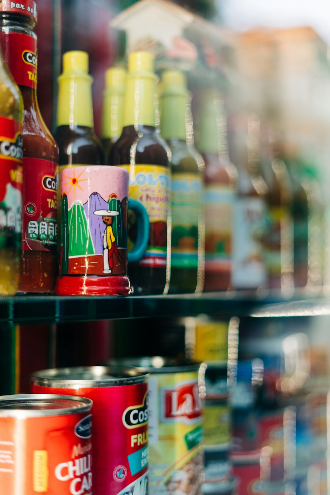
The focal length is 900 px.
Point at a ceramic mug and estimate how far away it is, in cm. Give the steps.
Position in the image: (97, 231)
Endpoints: (97, 294), (98, 165)
Size in pixels = √((98 − 97)² + (294 − 165)²) = 129 px
True size ≈ 8.1 cm
Depth = focal length × true size ÷ size in pixels = 900 × 8.1 ÷ 129 = 56.5 cm
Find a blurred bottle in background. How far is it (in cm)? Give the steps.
Position in the image: (184, 185)
Endpoints: (174, 70), (190, 292)
Size in pixels = √((190 − 174)² + (292 − 70)²) = 223 px
True size ≈ 17.2 cm
Depth = focal length × true size ÷ size in pixels = 900 × 17.2 ÷ 223 = 69.4 cm
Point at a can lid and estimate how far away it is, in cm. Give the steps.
Position in the image: (88, 377)
Endpoints: (31, 378), (147, 375)
Size in pixels = √((147 − 31)² + (378 − 375)²) = 116 px
True size ≈ 7.5 cm
Depth = focal length × true size ÷ size in pixels = 900 × 7.5 ÷ 116 = 58.2 cm
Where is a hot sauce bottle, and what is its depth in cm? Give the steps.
Position in the image: (71, 160)
Endpoints: (73, 292), (77, 51)
Size in pixels = √((77 − 73)² + (292 − 51)²) = 241 px
True size ≈ 17.0 cm
Depth = focal length × true size ÷ size in pixels = 900 × 17.0 ÷ 241 = 63.5 cm
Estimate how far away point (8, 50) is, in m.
0.568
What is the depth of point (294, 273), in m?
0.892
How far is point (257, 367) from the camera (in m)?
0.789
